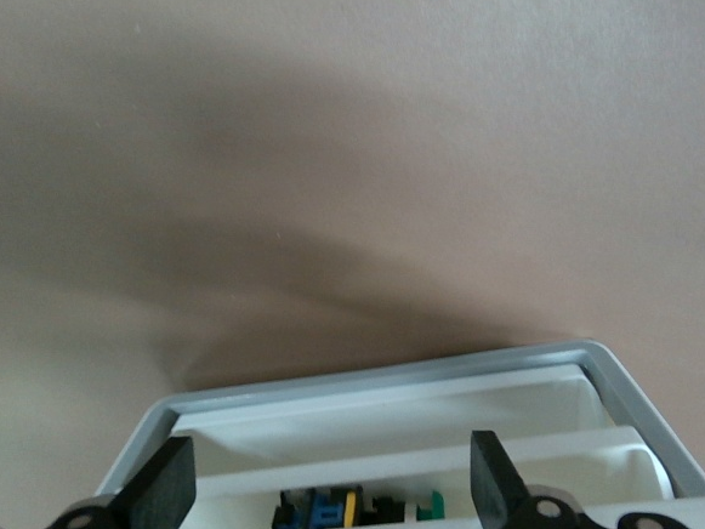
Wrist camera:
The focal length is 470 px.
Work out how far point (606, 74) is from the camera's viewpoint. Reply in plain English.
The depth of point (606, 74) is 21.3 centimeters.
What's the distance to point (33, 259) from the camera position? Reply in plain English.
Point (33, 259) is at a depth of 27.8 centimeters.
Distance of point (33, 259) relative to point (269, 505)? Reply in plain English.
Going straight from point (269, 505) to point (33, 259) covers 19.7 centimeters.
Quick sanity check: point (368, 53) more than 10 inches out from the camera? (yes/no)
no
